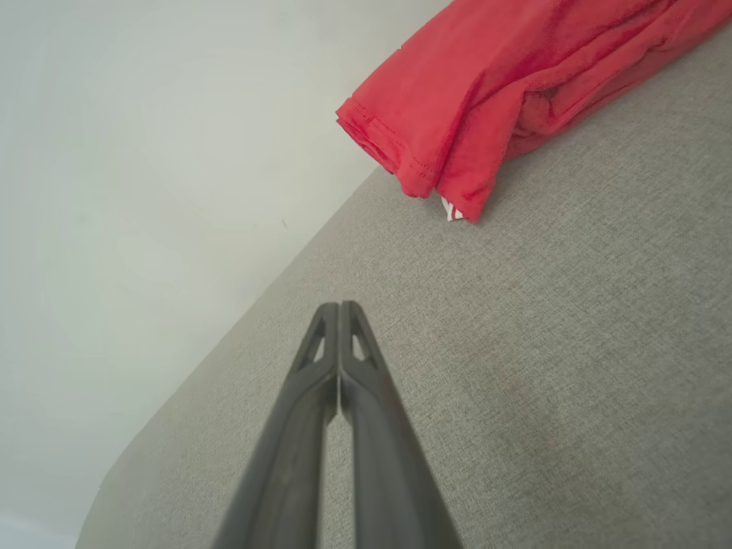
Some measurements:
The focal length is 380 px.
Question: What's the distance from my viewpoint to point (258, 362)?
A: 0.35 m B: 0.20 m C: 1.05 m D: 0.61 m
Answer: A

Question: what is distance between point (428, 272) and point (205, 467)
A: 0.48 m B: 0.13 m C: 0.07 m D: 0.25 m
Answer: D

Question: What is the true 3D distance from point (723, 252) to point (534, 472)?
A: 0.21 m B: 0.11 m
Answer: B

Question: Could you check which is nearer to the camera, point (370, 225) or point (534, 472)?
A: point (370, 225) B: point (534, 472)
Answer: B

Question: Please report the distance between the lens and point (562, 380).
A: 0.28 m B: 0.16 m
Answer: B

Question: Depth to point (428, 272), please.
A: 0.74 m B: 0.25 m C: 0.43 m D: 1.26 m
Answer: B

